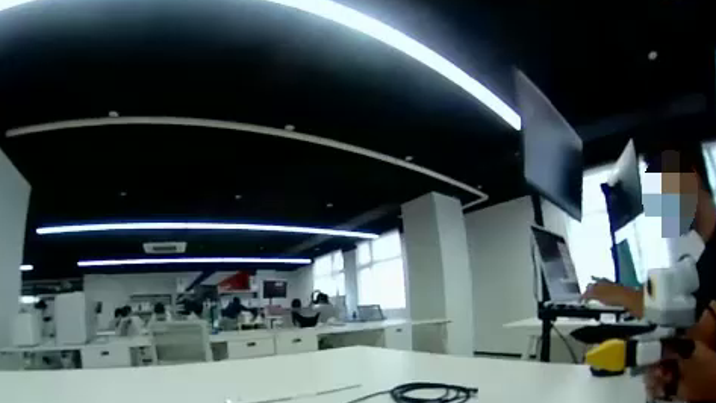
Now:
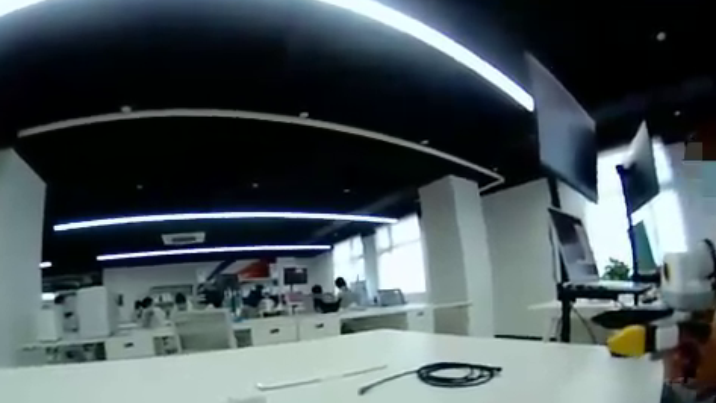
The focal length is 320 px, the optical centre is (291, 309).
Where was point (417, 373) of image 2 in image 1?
[390, 393]
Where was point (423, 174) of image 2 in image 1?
[406, 191]
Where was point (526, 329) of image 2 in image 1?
[505, 346]
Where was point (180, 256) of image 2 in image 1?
[161, 266]
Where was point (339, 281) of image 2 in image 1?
[319, 295]
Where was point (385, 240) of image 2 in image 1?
[365, 255]
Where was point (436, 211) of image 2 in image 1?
[418, 227]
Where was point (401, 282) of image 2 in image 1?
[381, 298]
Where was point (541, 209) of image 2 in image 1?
[523, 227]
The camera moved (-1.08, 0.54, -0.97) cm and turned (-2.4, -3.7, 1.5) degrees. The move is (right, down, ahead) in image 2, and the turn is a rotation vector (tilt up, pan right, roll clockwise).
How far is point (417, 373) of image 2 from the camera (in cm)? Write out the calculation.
Match in image 1: (390, 393)
Lens distortion: too large to triangulate
Estimated depth ≈ 57.8 cm
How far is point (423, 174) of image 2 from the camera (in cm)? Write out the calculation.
Match in image 1: (406, 191)
Lens distortion: too large to triangulate
Estimated depth ≈ 430.9 cm
